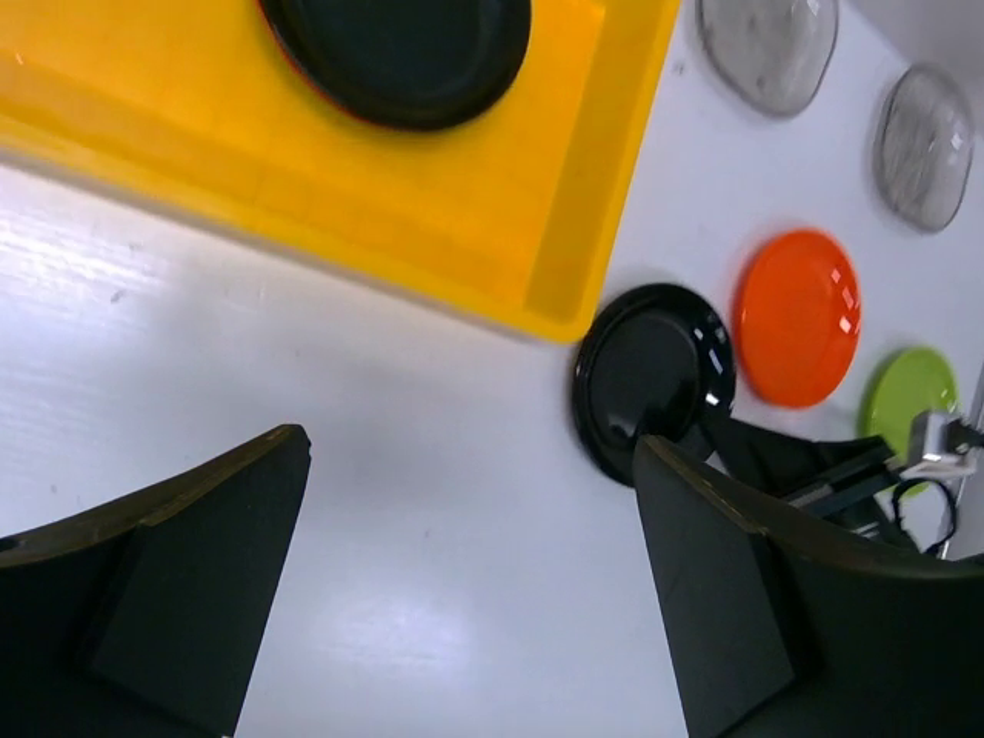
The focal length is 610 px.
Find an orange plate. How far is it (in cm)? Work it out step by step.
Pixel: (797, 308)
Edges: (797, 231), (797, 406)
Size in pixels = 406 - 231 = 175 px
True size ≈ 14.8 cm
Depth = focal length × true size / size in pixels = 610 × 14.8 / 175 = 51.6 cm
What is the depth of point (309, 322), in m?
0.335
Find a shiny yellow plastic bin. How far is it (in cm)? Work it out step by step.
Pixel: (172, 100)
Edges: (68, 170), (632, 170)
Size in pixels = 632 - 68 = 564 px
True size ≈ 27.6 cm
Depth = focal length × true size / size in pixels = 610 × 27.6 / 564 = 29.9 cm
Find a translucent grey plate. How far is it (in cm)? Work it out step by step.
Pixel: (924, 146)
Edges: (909, 221), (941, 71)
Size in pixels = √((941 - 909)² + (221 - 71)²) = 153 px
True size ≈ 13.8 cm
Depth = focal length × true size / size in pixels = 610 × 13.8 / 153 = 55.0 cm
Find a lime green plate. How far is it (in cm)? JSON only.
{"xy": [917, 383], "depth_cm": 59.9}
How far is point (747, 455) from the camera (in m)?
0.445
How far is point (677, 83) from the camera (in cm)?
43.6
